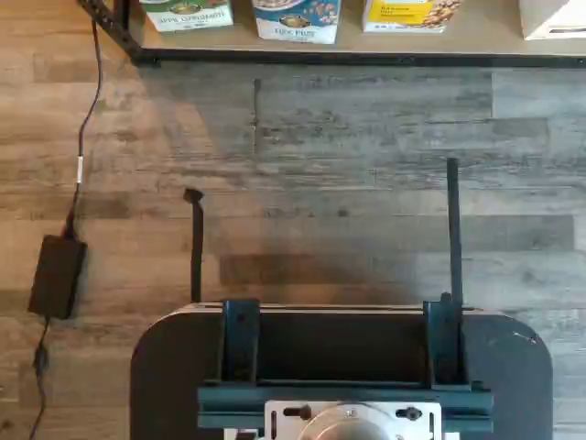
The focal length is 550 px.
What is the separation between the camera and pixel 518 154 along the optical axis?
38.73 inches

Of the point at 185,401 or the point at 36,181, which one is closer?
the point at 185,401

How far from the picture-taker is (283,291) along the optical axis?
98.9 centimetres

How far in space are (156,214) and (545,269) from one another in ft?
2.292

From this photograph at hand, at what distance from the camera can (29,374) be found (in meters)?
0.996

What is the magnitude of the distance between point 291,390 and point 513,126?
671 mm

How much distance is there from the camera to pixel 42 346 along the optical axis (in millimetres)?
998

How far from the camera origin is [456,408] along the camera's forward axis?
0.577 meters

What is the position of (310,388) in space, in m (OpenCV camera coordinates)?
(0.010, 0.160, 0.562)

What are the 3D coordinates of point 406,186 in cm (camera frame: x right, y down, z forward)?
(18.8, -7.7, 98.5)

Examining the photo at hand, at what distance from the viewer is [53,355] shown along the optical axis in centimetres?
99.7

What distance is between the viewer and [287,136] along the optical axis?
3.249ft

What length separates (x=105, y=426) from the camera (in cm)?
99.0

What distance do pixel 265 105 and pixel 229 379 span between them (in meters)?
0.536

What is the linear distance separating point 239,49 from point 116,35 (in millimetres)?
192

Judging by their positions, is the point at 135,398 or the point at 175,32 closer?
the point at 135,398

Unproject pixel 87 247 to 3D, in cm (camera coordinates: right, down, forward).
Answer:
(-38.4, 3.1, 100.0)

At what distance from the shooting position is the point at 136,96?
99.9cm

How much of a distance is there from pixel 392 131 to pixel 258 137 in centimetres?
24.0

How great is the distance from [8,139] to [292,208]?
529 millimetres

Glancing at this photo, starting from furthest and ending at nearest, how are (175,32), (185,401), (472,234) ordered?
(472,234) > (175,32) > (185,401)

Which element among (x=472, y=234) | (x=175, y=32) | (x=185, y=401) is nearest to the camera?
(x=185, y=401)
